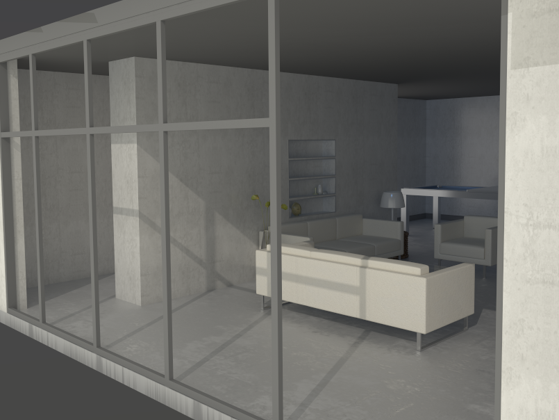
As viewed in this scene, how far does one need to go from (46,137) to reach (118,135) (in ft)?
4.30

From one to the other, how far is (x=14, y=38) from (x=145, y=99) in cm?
132

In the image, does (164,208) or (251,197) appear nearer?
(164,208)

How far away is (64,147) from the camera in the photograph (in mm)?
7249

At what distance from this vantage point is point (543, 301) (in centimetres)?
237

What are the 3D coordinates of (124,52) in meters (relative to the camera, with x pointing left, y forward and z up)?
(1.46, 5.71, 1.48)

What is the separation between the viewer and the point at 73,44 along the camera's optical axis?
5.22 metres

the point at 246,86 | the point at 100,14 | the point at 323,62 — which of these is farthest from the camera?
the point at 246,86

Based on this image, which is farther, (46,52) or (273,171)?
(46,52)

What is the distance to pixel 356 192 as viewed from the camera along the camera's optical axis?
28.7 ft

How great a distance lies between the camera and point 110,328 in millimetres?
5495

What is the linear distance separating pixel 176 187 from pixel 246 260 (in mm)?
1356

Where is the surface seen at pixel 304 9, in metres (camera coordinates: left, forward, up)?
(-0.16, 3.99, 1.31)

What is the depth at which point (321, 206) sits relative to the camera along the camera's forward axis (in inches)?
336

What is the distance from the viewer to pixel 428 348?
4958 mm

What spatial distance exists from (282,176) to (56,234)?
281 centimetres

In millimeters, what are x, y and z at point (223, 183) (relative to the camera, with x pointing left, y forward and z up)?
(637, 6937, 303)

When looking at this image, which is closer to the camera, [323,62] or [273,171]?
[273,171]

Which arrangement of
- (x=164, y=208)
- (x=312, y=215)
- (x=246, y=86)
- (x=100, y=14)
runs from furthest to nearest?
(x=312, y=215), (x=246, y=86), (x=100, y=14), (x=164, y=208)

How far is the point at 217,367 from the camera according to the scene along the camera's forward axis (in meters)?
4.54

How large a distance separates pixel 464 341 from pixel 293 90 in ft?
12.6

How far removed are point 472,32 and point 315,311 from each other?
2.90m

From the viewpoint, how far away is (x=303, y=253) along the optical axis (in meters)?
5.71
